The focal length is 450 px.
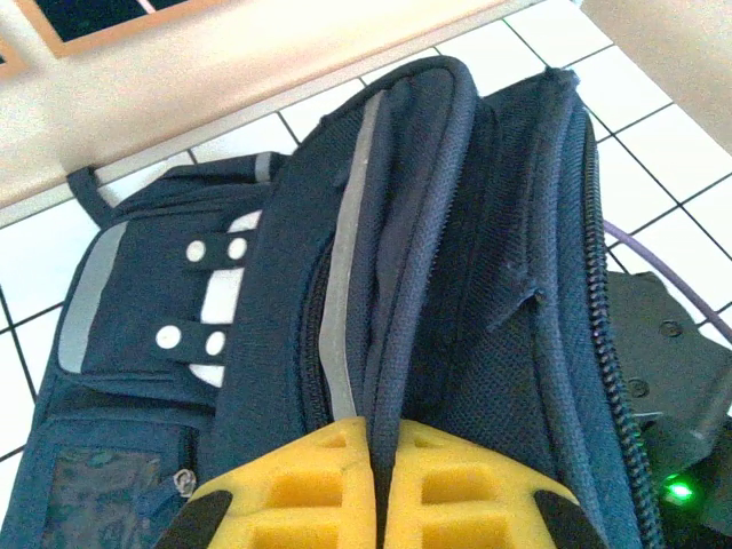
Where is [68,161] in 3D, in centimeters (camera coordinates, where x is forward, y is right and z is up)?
(43.7, -28.9, 11.3)

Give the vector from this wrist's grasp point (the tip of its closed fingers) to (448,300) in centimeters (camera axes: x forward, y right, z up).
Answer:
(0.2, 1.7, 2.9)

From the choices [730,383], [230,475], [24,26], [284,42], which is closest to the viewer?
[230,475]

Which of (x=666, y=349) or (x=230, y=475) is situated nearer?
(x=230, y=475)

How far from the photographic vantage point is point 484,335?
3.46 inches

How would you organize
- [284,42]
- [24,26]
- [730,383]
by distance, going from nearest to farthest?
[730,383] → [24,26] → [284,42]

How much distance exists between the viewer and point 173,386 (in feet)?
0.939

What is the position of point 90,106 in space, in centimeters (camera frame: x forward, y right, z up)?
(40.6, -24.7, 15.4)

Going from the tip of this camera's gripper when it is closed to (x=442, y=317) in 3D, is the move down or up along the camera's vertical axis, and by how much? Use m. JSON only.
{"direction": "up", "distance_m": 0.026}

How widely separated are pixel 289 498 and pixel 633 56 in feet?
2.155

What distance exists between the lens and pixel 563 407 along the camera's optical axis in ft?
0.245

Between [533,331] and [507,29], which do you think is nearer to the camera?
[533,331]

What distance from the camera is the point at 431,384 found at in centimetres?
9.2

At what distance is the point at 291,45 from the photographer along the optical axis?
46.4 centimetres

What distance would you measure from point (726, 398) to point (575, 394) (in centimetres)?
10.7

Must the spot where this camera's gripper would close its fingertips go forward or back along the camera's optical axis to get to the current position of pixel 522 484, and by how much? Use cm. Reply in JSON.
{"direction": "back", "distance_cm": 2.8}

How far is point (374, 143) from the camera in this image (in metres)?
0.109

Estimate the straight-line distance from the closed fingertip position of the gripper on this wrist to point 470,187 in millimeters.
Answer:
59

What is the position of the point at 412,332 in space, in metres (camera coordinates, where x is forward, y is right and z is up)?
(0.078, 0.008, -0.009)

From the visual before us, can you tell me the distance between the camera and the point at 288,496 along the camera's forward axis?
0.234ft

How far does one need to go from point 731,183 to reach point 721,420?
0.441 meters

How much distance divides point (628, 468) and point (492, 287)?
40mm

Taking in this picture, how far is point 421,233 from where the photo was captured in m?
0.080

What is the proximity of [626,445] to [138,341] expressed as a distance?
28.9cm

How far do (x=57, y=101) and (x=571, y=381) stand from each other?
461 millimetres

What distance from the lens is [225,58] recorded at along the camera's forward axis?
43.8 centimetres
